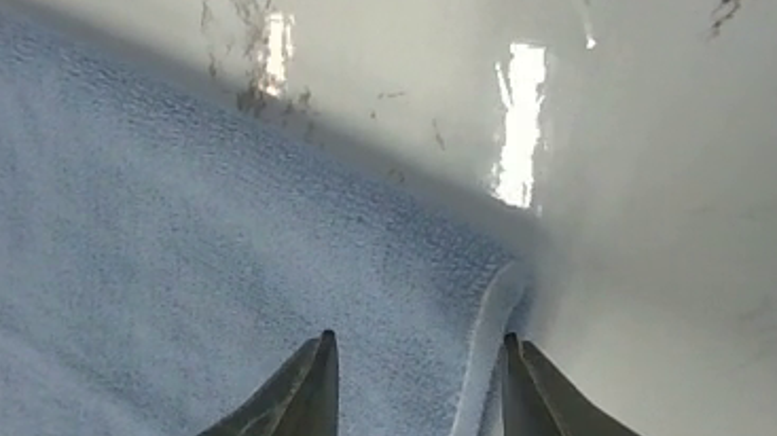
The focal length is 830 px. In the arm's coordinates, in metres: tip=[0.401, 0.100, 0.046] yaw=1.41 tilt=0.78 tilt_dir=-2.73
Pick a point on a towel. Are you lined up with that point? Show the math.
Towel: pixel (85, 252)
Spot straight below the gripper: (474, 326)
Gap right in the picture: about -0.122 m
Gap up in the picture: about 0.002 m
Picture right, in the arm's axes = (cos(yaw), sin(yaw)) = (cos(1.41), sin(1.41)) = (0.160, 0.987)
Picture up, in the arm's axes = (-sin(yaw), cos(yaw)) = (-0.987, 0.160)
Move = gap right * picture right + gap up * picture up = -0.122 * (0.160, 0.987) + 0.002 * (-0.987, 0.160) = (-0.021, -0.120) m
New position = tip + move = (0.401, 0.100) + (-0.021, -0.120) = (0.380, -0.020) m
Distance to move = sqrt((-0.021)^2 + (-0.120)^2) = 0.122 m
Lined up (within 0.02 m)? 0.122 >= 0.02, so no
